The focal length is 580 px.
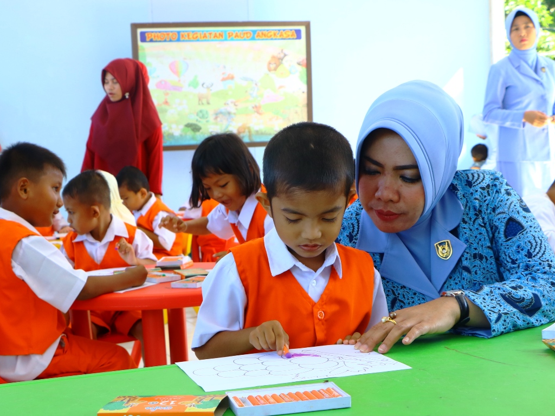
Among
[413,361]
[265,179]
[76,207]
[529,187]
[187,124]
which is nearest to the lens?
[413,361]

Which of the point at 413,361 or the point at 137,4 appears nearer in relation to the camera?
the point at 413,361

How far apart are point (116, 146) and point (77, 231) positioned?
206cm

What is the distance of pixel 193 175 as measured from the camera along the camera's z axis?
289 centimetres

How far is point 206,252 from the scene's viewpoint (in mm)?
4058

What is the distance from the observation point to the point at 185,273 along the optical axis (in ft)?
7.80

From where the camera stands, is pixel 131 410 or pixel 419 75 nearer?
pixel 131 410

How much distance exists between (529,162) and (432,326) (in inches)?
164

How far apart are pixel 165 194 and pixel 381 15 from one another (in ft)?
10.7

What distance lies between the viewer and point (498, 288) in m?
1.27

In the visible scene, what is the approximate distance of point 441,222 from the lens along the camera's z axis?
4.83 feet

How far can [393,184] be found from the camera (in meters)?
1.40

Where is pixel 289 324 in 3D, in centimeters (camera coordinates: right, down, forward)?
(3, 26, 131)

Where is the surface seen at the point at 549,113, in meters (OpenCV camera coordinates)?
(2.25, -0.78, 4.74)

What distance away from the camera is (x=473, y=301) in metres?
1.19

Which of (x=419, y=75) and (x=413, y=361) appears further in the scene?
(x=419, y=75)

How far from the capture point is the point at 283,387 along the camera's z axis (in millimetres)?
859

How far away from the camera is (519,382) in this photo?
88 cm

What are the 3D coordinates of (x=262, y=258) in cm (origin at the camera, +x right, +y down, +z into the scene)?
(-3, 11, 132)

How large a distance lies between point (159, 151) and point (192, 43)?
175 cm

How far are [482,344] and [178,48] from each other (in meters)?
5.56

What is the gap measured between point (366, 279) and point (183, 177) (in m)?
5.25

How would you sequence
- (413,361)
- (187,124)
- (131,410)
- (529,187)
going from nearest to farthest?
(131,410) < (413,361) < (529,187) < (187,124)
